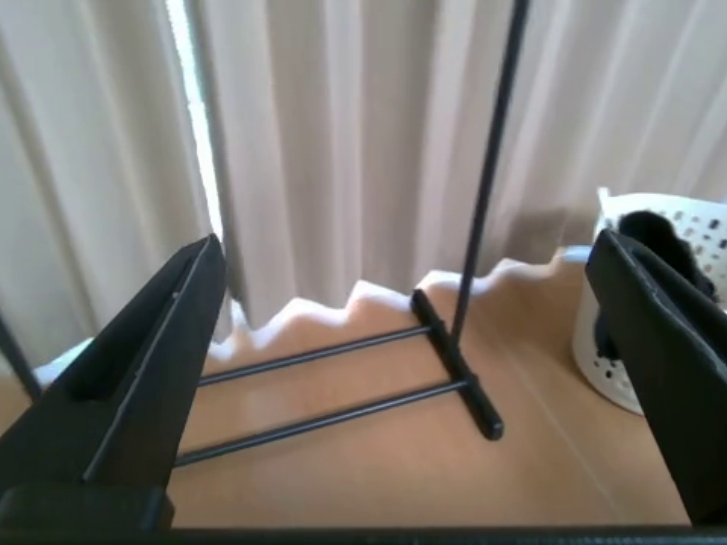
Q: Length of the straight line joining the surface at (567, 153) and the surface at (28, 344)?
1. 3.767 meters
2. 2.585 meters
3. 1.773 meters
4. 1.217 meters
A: 4.
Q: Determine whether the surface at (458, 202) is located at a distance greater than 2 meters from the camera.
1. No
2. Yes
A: 1.
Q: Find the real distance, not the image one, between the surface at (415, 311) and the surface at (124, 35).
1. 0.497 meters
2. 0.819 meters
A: 2.
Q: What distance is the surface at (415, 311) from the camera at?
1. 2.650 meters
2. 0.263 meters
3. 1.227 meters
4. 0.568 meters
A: 3.
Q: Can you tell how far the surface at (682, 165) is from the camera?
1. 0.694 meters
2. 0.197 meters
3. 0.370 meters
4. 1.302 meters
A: 4.
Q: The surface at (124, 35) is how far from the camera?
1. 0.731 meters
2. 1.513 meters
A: 1.
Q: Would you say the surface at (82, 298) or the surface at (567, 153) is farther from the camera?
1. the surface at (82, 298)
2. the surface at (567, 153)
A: 2.
